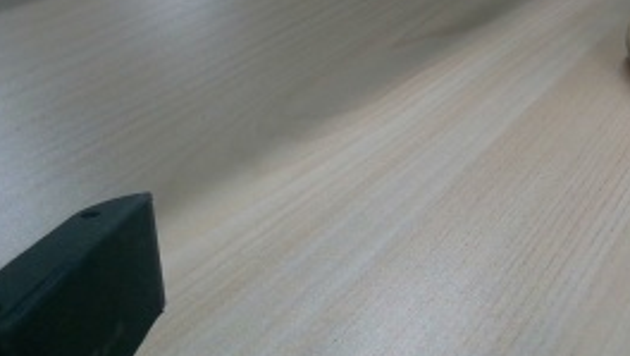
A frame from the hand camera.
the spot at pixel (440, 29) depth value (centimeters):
27
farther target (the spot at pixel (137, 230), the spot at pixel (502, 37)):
spot at pixel (502, 37)
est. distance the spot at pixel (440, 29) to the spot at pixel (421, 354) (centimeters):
19
